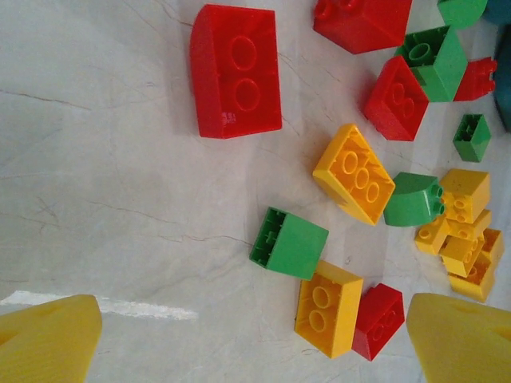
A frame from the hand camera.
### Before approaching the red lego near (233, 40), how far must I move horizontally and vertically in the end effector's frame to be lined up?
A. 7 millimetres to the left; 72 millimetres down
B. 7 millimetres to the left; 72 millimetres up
B

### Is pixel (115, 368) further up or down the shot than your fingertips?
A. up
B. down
B

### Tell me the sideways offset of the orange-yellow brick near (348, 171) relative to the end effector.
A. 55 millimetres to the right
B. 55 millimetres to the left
A

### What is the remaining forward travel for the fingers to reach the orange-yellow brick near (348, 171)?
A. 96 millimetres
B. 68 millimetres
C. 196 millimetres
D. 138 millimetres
A

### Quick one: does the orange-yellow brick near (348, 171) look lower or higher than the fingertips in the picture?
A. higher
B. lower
A

